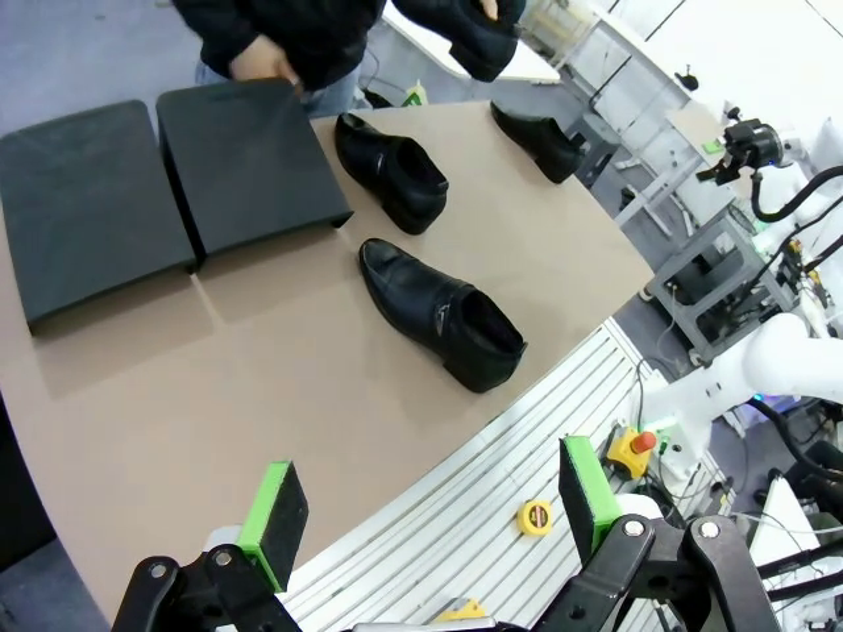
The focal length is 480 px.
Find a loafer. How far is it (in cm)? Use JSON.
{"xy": [540, 134], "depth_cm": 100.4}
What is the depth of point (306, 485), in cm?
49.4
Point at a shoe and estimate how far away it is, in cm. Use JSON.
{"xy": [437, 310], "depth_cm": 60.6}
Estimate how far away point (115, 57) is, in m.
1.831
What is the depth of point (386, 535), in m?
0.638
